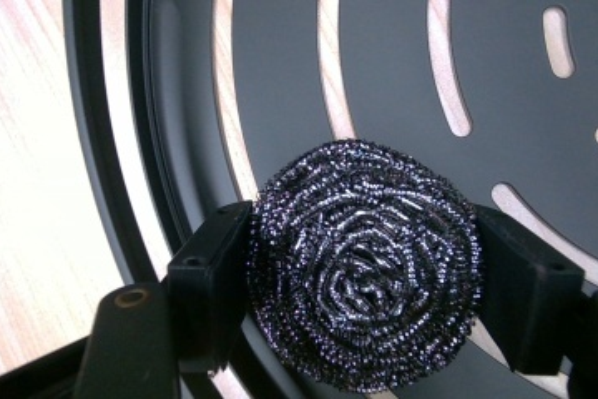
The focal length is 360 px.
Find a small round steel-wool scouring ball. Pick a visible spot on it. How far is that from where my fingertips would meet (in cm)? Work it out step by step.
Where the fingertips would meet: at (348, 220), depth ≈ 11.2 cm
Small round steel-wool scouring ball: at (366, 260), depth ≈ 6.7 cm
Forward = object depth − fingertip depth = 6.7 − 11.2 = -4.5 cm
Right of the fingertips ≈ 0.0 cm
Down from the fingertips ≈ 0.5 cm
Distance = √(forward² + right² + down²) = √((-4.5)² + 0.0² + 0.5²) = 4.5 cm
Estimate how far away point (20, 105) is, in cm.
14.4
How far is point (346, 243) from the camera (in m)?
0.067
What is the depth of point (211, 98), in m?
0.136
